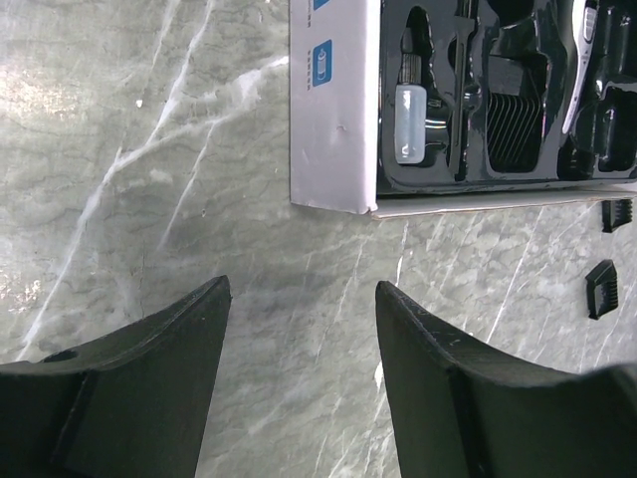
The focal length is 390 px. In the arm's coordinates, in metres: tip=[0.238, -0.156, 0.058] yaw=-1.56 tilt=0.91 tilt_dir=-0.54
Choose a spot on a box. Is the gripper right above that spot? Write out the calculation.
Box: pixel (334, 34)
Going straight down, the gripper lands at: (250, 266)
Error right in the image ≈ 0.015 m
Error up in the image ≈ 0.096 m
Image right, in the arm's axes = (cos(yaw), sin(yaw)) = (cos(-1.56), sin(-1.56)) = (0.011, -1.000)
Image up, in the arm's axes = (-sin(yaw), cos(yaw)) = (1.000, 0.011)
Move = error right · image right + error up · image up = 0.015 · (0.011, -1.000) + 0.096 · (1.000, 0.011) = (0.096, -0.014) m
Goal = tip + move = (0.238, -0.156) + (0.096, -0.014) = (0.334, -0.170) m
Length of the move = √(0.096² + (-0.014)²) = 0.097 m
Lined up (within 0.02 m)? 0.097 ≥ 0.02, so no
